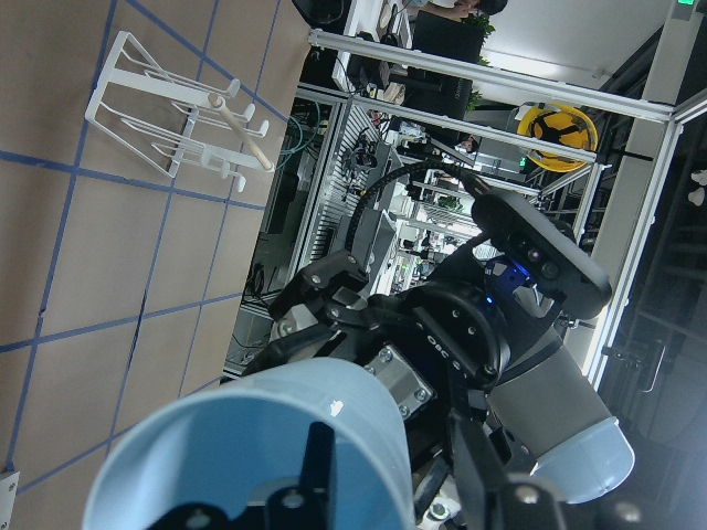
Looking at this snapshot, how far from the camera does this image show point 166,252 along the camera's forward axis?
95.9cm

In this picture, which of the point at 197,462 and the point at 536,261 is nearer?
the point at 197,462

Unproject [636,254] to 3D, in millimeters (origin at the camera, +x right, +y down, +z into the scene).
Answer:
(684, -31, 1250)

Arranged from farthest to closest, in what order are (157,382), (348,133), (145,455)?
(348,133) > (157,382) > (145,455)

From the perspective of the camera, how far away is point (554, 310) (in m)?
0.273

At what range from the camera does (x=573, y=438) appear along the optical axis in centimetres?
35.1

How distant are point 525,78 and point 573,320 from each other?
115.7 centimetres

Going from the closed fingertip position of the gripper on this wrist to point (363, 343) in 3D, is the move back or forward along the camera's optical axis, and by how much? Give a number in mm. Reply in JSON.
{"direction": "forward", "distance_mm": 83}

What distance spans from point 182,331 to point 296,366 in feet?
3.352

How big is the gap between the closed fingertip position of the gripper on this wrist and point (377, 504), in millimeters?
20

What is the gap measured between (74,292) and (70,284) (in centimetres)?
1.7

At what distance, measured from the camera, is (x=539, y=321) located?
0.280 m

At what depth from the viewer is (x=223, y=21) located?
921 mm

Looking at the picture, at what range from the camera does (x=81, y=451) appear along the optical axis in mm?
879

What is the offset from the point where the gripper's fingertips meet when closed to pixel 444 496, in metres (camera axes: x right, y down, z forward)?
(0.023, 0.035, 0.046)

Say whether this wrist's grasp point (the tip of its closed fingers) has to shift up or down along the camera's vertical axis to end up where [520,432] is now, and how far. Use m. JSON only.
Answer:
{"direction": "down", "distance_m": 0.058}

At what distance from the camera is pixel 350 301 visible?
0.262m

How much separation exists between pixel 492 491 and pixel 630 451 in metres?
0.307

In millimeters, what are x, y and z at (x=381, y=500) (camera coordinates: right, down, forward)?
(8, 74, 163)

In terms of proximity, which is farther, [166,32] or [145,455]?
[166,32]

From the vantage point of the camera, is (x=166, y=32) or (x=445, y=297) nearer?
(x=445, y=297)

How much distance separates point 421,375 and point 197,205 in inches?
34.80

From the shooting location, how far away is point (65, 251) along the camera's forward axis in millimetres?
706

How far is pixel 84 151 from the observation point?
687 mm

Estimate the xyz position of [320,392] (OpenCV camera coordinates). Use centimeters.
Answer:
(-1.0, 3.6, 14.6)

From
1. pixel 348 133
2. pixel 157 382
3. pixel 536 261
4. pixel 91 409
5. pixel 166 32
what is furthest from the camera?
pixel 348 133

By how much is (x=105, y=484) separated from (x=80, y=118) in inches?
25.28
